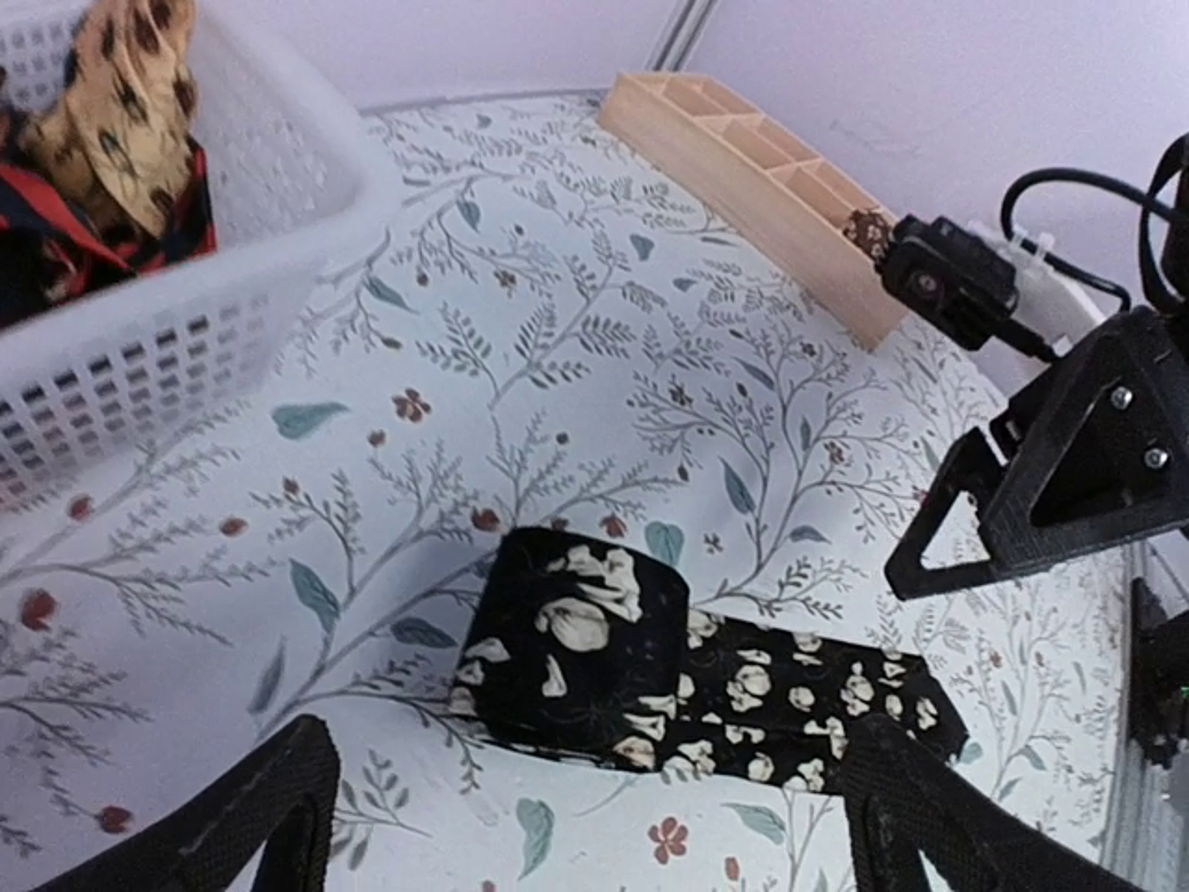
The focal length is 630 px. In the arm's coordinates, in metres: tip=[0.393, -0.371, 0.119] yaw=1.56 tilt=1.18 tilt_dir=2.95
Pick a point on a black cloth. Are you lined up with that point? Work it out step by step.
Black cloth: pixel (587, 664)
Where the gripper would land, going straight down: (454, 813)
Offset right in the image: about 0.025 m
Offset up in the image: about 0.039 m
Image right, in the arm's axes = (cos(yaw), sin(yaw)) = (cos(1.56), sin(1.56)) = (0.011, 1.000)
Image up, in the arm's axes = (-sin(yaw), cos(yaw)) = (-1.000, 0.011)
Move = offset right * image right + offset up * image up = 0.025 * (0.011, 1.000) + 0.039 * (-1.000, 0.011) = (-0.039, 0.025) m
Target = tip + move = (0.393, -0.371) + (-0.039, 0.025) = (0.354, -0.346) m
Length of the move = sqrt((-0.039)^2 + 0.025^2) = 0.046 m
Lined up (within 0.02 m)? 0.046 >= 0.02, so no
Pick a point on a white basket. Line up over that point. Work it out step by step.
White basket: pixel (108, 370)
Where the gripper would land, going straight down: (454, 813)
Offset right in the image: about -0.127 m
Offset up in the image: about 0.084 m
Image right, in the arm's axes = (cos(yaw), sin(yaw)) = (cos(1.56), sin(1.56)) = (0.011, 1.000)
Image up, in the arm's axes = (-sin(yaw), cos(yaw)) = (-1.000, 0.011)
Move = offset right * image right + offset up * image up = -0.127 * (0.011, 1.000) + 0.084 * (-1.000, 0.011) = (-0.085, -0.126) m
Target = tip + move = (0.393, -0.371) + (-0.085, -0.126) = (0.308, -0.497) m
Length of the move = sqrt((-0.085)^2 + (-0.126)^2) = 0.152 m
Lined up before the move (within 0.02 m)? 0.152 >= 0.02, so no
